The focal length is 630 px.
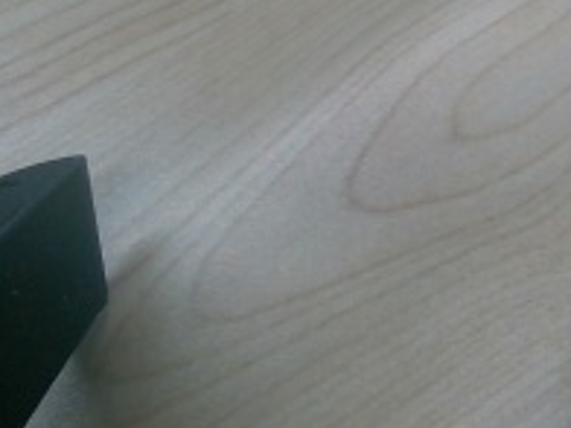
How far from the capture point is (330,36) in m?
0.12

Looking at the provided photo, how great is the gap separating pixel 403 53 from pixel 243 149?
3.4cm

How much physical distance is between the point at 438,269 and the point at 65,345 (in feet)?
0.18

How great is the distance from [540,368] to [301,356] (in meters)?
0.04

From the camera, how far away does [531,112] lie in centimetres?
10.6

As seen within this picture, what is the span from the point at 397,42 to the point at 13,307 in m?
0.08

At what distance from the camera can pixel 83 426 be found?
0.312 ft

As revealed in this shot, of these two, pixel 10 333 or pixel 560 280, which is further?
pixel 560 280

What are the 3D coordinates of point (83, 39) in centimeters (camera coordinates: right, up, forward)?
(-3.7, 3.3, 12.1)

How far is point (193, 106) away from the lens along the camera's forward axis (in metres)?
0.11

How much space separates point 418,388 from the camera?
0.09 meters

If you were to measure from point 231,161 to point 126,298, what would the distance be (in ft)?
0.09

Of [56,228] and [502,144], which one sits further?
[502,144]

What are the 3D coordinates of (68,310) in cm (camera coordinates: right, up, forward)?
(-2.6, -1.2, 8.1)

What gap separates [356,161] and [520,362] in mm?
41

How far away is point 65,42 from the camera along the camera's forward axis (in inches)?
4.75

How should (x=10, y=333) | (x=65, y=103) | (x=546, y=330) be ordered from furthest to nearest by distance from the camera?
1. (x=65, y=103)
2. (x=546, y=330)
3. (x=10, y=333)

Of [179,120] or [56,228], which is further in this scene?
[179,120]

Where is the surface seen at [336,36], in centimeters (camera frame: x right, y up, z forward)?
(1.0, 3.3, 11.6)

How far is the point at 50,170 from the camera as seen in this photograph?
84 millimetres

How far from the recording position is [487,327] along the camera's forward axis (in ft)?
0.31

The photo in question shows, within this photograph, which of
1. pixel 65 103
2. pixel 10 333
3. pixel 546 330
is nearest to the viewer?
pixel 10 333

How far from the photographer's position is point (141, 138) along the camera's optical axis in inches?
4.40
